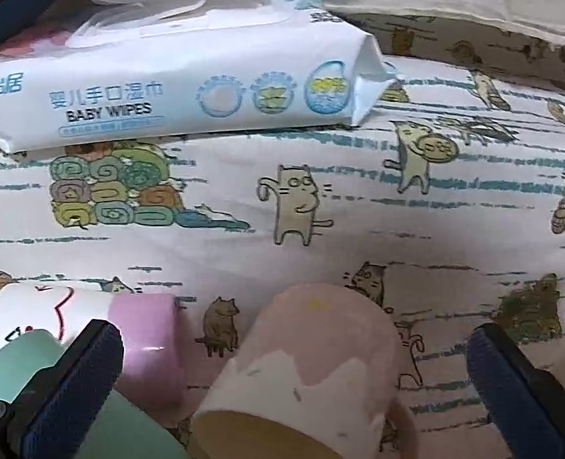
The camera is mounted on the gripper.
The point at (251,419) vs the point at (5,284), which is nearer the lens?
=> point at (251,419)
Identify the one closer to the camera: the baby wipes pack at (181,81) or the point at (117,156).
=> baby wipes pack at (181,81)
Give me the direct distance from the baby wipes pack at (181,81) to the point at (468,147). I need it in cm.
=> 15.8
the camera and the point at (486,433) less than 38 centimetres apart?
=> yes
What's the camera's distance to the point at (468,147) in cm?
=> 21.3
The point at (194,296) vs the point at (285,433): is the first one farther from the camera?
=> yes
